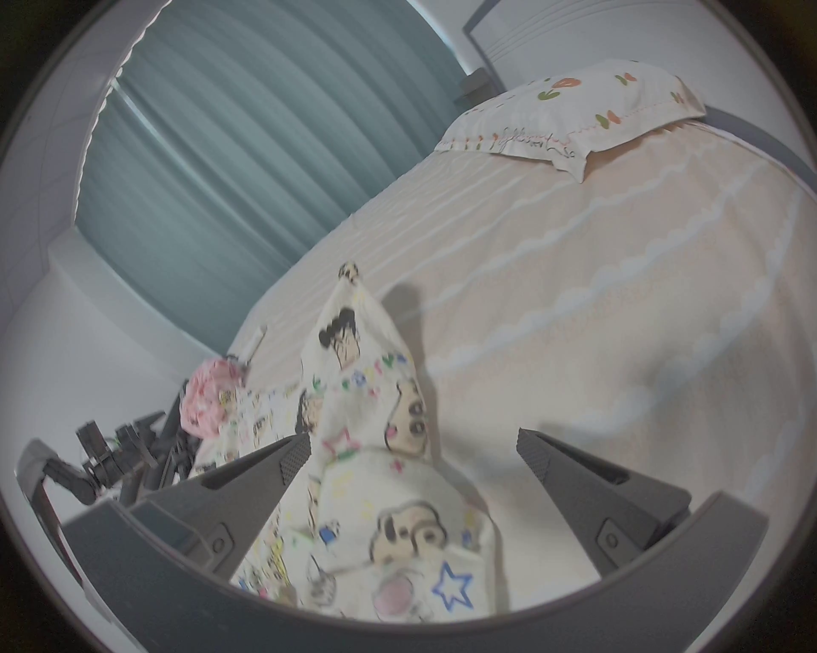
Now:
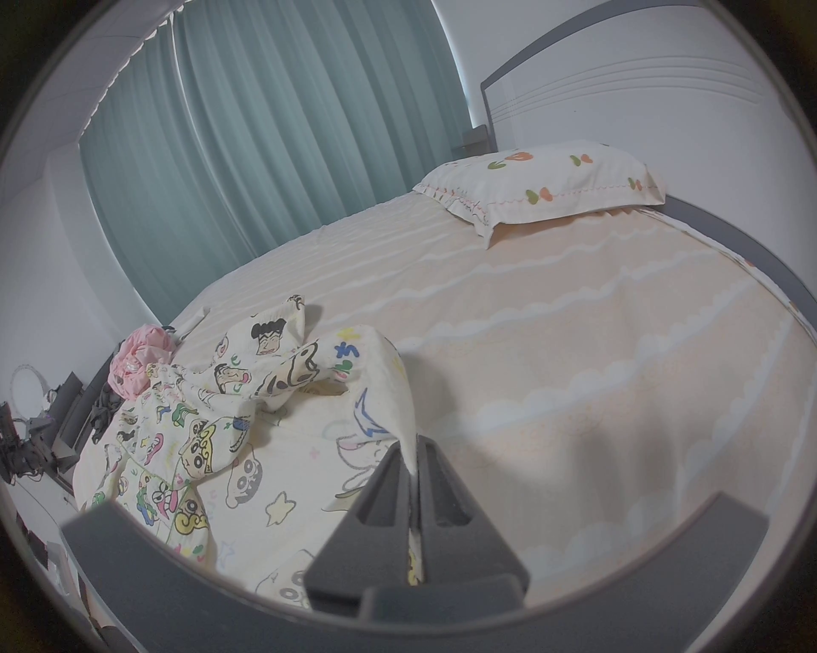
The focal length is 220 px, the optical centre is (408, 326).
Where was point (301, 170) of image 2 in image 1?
[309, 169]
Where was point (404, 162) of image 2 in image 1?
[410, 130]
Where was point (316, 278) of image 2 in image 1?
[385, 260]
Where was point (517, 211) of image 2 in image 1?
[596, 138]
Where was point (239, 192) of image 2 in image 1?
[254, 210]
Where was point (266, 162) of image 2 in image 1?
[271, 173]
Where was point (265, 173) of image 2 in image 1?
[274, 183]
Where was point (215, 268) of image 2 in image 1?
[254, 289]
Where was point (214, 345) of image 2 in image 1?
[291, 362]
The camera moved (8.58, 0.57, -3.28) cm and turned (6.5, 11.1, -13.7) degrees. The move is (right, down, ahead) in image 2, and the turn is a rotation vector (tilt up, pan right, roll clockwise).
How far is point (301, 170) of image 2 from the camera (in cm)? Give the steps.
Same point in image 1: (309, 169)
Lens distortion: too large to triangulate
Depth: about 108.5 cm
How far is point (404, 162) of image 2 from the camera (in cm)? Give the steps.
Same point in image 1: (410, 130)
Lens distortion: too large to triangulate
Depth: about 115.8 cm
